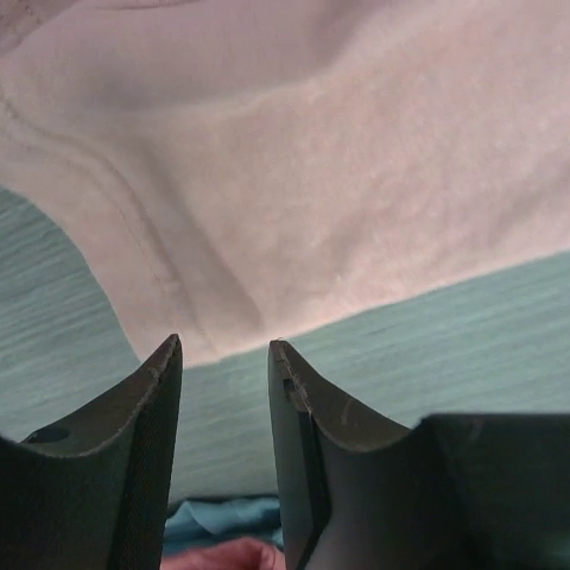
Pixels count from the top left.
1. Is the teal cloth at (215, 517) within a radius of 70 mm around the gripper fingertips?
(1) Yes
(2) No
2
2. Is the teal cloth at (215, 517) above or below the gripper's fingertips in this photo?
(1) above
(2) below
2
